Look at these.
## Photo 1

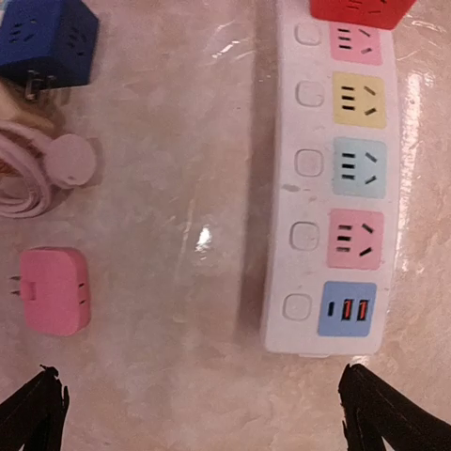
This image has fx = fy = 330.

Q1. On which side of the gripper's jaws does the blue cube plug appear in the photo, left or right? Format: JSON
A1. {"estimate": "left"}

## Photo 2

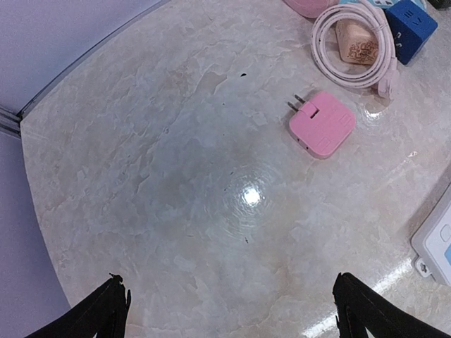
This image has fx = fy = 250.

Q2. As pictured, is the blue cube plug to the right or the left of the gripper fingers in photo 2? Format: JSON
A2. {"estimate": "right"}

